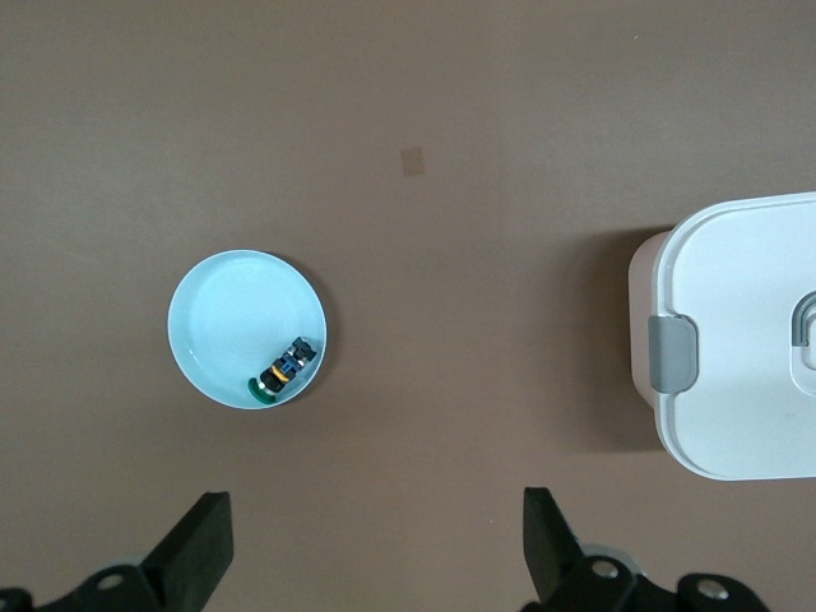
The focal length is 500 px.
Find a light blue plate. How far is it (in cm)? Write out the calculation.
Pixel: (242, 305)
Edge pixels: (247, 250), (247, 408)
Span in pixels = 408 - 250 = 158 px
Actual span ≈ 18.3 cm
Depth = focal length * actual span / span in pixels = 500 * 18.3 / 158 = 57.9 cm
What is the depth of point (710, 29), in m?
0.51
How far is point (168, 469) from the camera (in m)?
0.61
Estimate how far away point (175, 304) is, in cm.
56.2
